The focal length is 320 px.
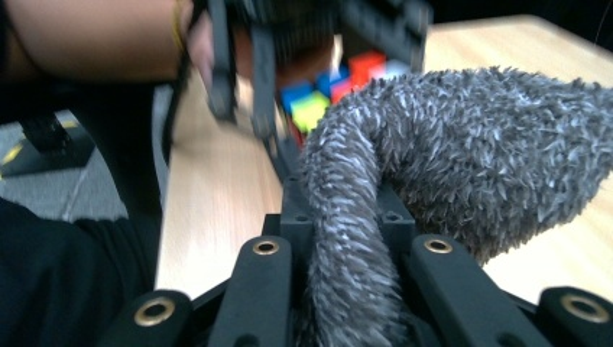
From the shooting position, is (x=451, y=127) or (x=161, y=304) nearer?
(x=161, y=304)

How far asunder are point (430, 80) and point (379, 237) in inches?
2.02

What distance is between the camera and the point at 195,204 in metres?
0.27

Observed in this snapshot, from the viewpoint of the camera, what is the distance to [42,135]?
3.901 feet

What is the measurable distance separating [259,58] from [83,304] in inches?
9.07

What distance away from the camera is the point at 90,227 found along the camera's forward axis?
33.1cm

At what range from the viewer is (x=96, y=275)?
261 millimetres

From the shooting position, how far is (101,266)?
27.3 cm

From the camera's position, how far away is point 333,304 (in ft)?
0.21

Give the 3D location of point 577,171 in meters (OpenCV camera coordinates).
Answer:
(0.074, -0.001, 0.085)

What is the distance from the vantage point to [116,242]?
31.3 centimetres

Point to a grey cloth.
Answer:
(450,165)

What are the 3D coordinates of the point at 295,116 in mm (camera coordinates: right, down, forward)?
(-4, -24, 131)

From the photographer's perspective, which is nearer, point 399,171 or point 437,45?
point 399,171

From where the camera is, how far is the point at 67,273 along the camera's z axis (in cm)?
24.2

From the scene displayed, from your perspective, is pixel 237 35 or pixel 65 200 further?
pixel 65 200

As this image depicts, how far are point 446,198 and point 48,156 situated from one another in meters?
1.54

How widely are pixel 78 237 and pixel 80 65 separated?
157mm
